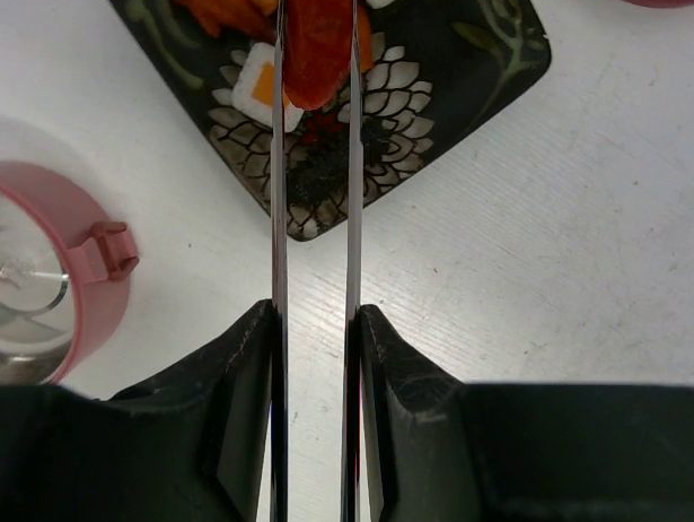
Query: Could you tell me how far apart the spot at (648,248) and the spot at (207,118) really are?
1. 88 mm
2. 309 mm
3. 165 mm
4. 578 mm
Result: 2
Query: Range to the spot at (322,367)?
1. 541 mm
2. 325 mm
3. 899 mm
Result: 2
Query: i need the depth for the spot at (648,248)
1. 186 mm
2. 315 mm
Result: 2
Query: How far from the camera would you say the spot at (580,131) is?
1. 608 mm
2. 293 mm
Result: 2
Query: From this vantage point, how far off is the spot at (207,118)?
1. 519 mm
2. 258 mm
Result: 2
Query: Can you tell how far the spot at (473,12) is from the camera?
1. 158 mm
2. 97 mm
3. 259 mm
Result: 3
